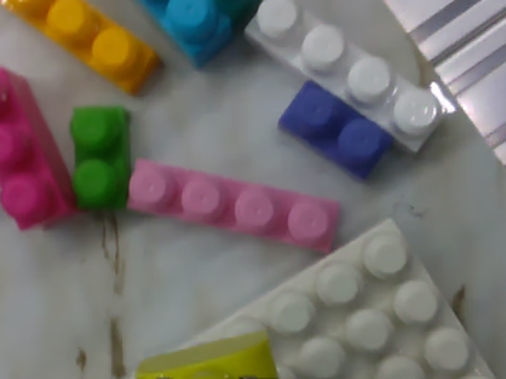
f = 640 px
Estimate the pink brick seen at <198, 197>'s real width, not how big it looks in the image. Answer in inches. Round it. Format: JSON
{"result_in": 1}
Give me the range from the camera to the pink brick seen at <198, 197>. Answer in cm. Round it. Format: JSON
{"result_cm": 37}
